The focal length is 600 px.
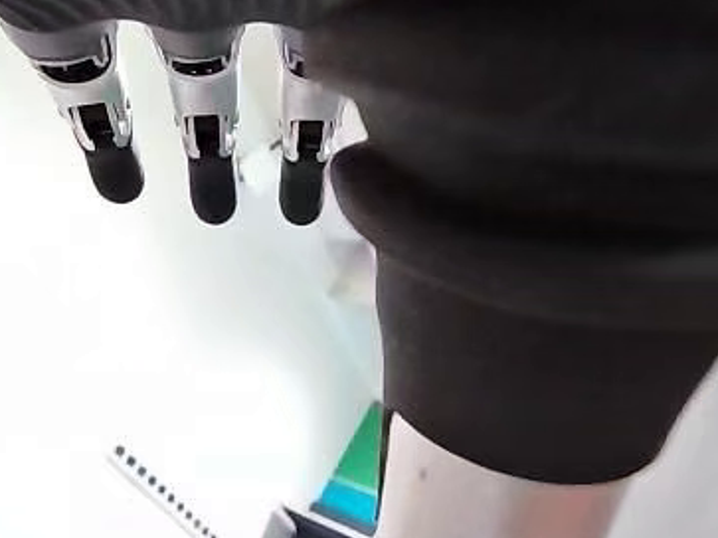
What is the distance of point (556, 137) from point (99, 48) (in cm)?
9.0

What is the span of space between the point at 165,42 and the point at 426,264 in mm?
87

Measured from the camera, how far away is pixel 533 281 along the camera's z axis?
6.9 centimetres

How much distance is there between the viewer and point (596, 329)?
0.084 m

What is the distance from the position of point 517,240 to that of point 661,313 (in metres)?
0.018

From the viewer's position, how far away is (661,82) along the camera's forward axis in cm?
5.8

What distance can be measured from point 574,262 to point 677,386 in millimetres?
34

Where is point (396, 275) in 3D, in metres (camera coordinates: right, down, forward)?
(0.005, 0.001, 0.088)

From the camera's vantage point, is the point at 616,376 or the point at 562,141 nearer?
the point at 562,141

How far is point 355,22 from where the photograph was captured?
2.49 inches

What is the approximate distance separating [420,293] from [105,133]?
114mm

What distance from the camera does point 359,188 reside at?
0.076 meters

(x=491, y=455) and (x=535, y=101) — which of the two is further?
(x=491, y=455)

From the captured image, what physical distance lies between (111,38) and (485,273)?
0.292 ft

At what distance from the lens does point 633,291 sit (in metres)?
0.070

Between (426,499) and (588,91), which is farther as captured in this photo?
(426,499)

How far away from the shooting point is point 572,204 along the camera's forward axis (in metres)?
0.068

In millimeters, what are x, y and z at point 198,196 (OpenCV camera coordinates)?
(-51, -23, 189)

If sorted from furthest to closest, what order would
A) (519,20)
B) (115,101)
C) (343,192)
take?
(115,101) → (343,192) → (519,20)

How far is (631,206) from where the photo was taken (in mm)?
68

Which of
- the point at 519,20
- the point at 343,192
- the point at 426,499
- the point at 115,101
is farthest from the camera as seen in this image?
the point at 115,101

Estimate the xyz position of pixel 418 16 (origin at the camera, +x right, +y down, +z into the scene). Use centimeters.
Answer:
(0.5, -2.2, 5.9)

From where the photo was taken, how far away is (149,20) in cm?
8.2
